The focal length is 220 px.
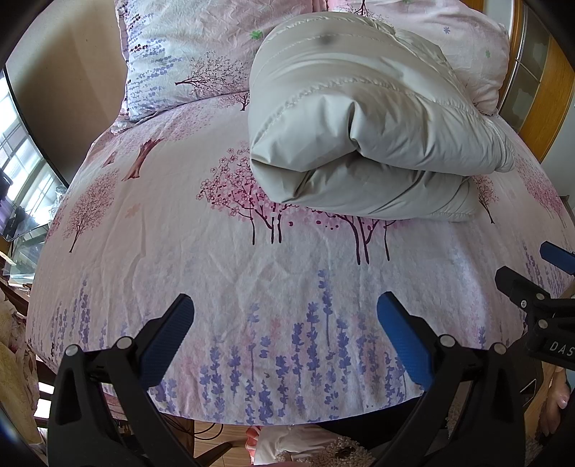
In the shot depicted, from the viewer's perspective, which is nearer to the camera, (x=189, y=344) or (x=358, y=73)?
(x=358, y=73)

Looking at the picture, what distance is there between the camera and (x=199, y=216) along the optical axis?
0.21 meters

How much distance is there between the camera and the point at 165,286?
16.9 centimetres

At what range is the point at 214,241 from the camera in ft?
0.63

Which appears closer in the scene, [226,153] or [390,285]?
[390,285]

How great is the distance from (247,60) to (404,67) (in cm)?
32.0

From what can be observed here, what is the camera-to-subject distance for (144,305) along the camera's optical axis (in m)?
0.16

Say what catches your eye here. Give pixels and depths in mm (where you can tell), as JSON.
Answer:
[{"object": "bed", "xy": [180, 252], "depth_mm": 187}, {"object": "window", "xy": [22, 162]}]

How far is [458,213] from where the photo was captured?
0.558 feet

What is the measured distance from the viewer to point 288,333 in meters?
0.15

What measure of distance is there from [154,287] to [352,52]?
0.24m

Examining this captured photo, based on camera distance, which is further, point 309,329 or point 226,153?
point 226,153

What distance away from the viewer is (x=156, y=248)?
0.19 m

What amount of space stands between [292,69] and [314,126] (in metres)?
0.05

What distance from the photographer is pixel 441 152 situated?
10.3 centimetres

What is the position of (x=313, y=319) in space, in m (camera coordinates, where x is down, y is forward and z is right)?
(0.061, 0.152, 0.021)

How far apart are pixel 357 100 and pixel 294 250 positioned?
0.13 metres

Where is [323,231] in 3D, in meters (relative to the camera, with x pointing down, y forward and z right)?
(-0.003, 0.191, 0.033)
